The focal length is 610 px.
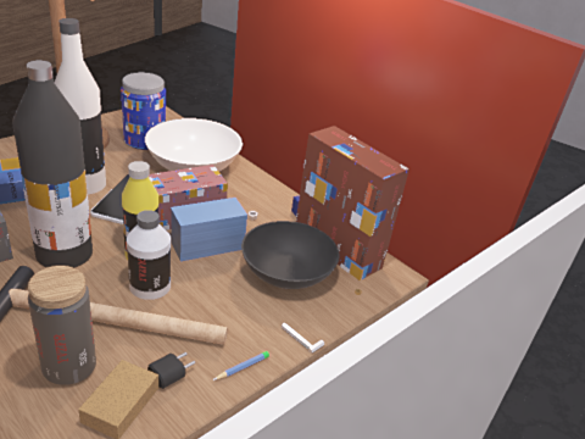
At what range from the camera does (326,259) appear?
1004mm

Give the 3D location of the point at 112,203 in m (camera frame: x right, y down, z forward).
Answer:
(-0.323, -0.029, 1.089)

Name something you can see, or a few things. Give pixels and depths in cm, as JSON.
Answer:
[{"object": "block", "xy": [207, 228], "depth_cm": 97.6}, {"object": "bowl", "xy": [289, 254], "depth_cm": 103.3}, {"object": "box", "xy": [118, 399], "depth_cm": 72.2}]

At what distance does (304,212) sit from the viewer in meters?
1.06

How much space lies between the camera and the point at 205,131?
50.80 inches

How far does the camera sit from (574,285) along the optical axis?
8.069ft

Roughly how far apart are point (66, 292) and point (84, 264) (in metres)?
0.28

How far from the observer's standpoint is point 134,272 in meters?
0.88

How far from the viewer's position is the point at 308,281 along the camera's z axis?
0.92 metres

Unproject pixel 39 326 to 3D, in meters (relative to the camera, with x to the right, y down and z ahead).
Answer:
(-0.296, 0.125, 0.701)

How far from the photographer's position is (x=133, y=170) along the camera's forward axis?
89.1 centimetres

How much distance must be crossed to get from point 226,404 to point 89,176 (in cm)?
53.5

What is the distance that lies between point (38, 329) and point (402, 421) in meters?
0.43

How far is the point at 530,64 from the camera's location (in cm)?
104.1
